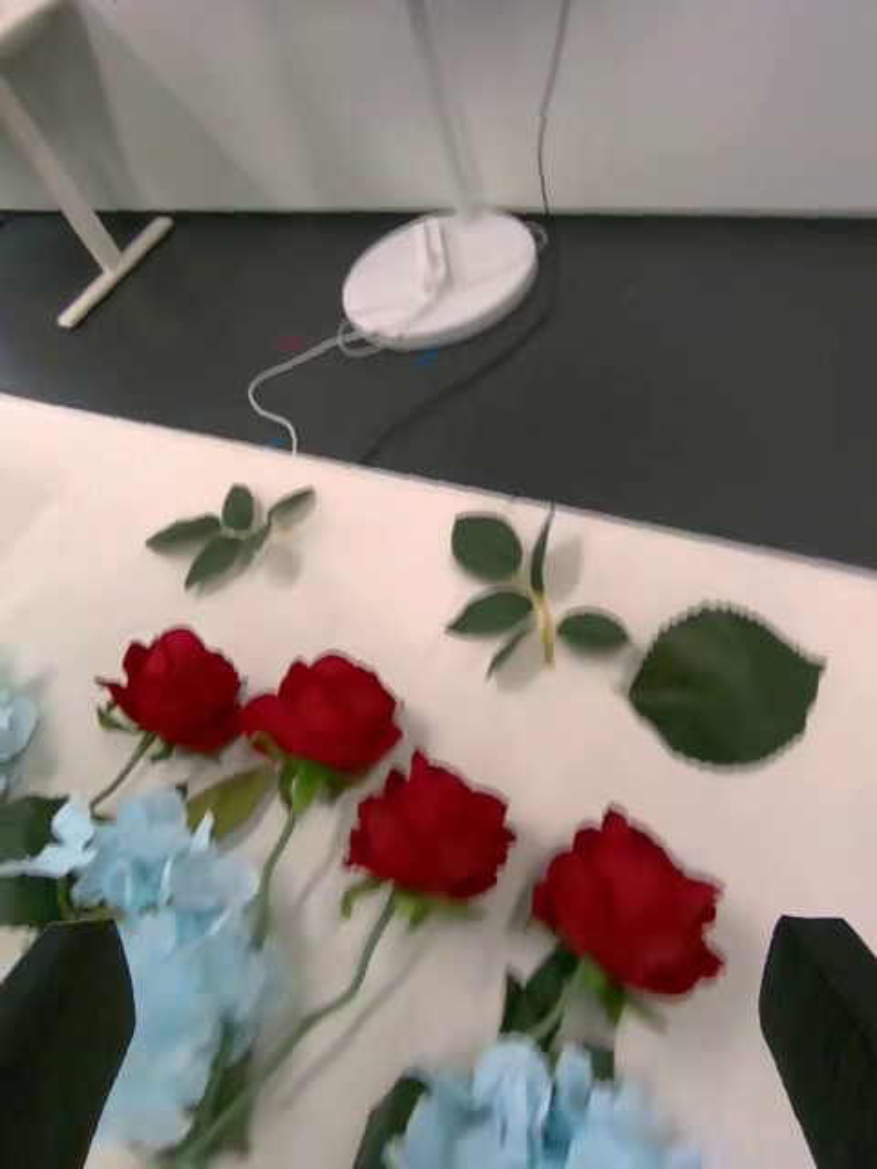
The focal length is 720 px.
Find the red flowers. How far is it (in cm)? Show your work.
Location: (428, 824)
Edges: (365, 801), (503, 863)
Size in pixels = sqrt((503 - 365)^2 + (863 - 801)^2) = 151 px
True size ≈ 7.6 cm
Distance = focal length * true size / size in pixels = 720 * 7.6 / 151 = 36.2 cm
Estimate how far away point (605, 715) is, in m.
0.420
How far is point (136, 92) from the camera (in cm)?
221.2
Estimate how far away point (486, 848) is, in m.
0.353
